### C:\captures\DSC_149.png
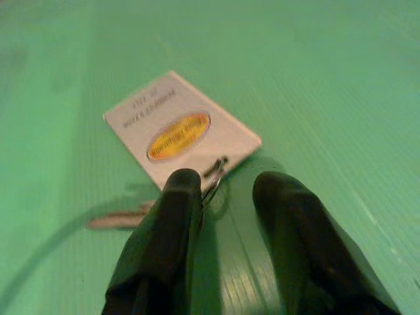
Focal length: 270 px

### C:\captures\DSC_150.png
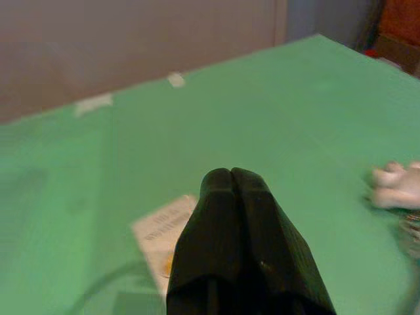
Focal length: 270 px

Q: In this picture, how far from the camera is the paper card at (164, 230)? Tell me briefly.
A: The paper card at (164, 230) sits about 8.9 inches away.
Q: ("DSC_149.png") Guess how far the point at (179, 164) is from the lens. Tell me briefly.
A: The camera is 5.2 inches from the point at (179, 164).
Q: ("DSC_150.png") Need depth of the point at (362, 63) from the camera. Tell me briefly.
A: I'd estimate 14.3 inches.
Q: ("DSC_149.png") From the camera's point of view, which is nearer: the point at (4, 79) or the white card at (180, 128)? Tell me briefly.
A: The white card at (180, 128), it seems.
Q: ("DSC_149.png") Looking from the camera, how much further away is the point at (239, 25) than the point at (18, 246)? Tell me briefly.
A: by 3.1 inches
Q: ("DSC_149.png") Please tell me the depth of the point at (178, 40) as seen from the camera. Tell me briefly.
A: Depth: 8.6 inches.
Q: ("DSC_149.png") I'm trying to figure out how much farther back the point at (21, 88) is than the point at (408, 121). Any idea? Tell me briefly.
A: 3.0 inches.
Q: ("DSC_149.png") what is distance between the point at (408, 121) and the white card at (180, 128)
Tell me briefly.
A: Close to 4.8 inches.
